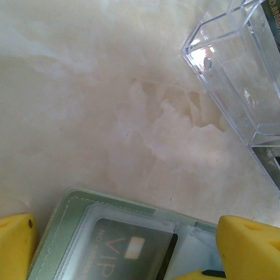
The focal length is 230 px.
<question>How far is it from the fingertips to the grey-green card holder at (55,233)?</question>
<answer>The Euclidean distance from the gripper fingertips to the grey-green card holder at (55,233) is 32 mm.</answer>
